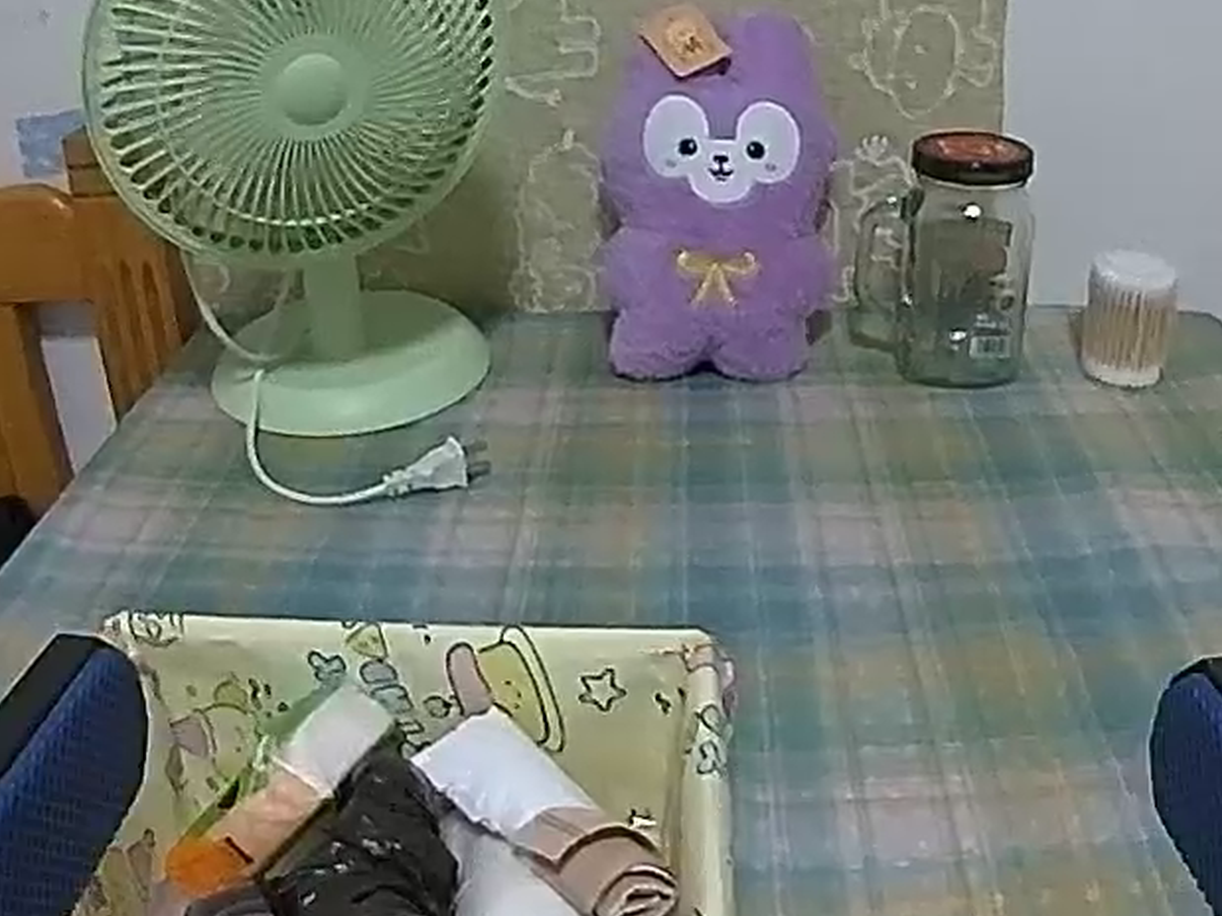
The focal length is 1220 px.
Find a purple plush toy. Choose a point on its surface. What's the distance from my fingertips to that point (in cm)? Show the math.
Where the fingertips would meet: pixel (637, 617), depth ≈ 13.1 cm
Purple plush toy: pixel (719, 206), depth ≈ 70.1 cm
Forward = object depth - fingertip depth = 70.1 - 13.1 = 57.0 cm
Right of the fingertips ≈ 4.6 cm
Down from the fingertips ≈ -8.9 cm
Straight-line distance = √(forward² + right² + down²) = √(57.0² + 4.6² + (-8.9)²) = 57.9 cm
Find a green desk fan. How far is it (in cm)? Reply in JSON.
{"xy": [305, 147], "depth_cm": 57.5}
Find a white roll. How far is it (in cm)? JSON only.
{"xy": [506, 798], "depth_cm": 31.7}
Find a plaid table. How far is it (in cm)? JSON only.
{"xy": [946, 601], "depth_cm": 52.5}
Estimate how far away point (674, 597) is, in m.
0.536
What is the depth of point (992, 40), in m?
0.757
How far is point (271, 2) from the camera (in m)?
0.553
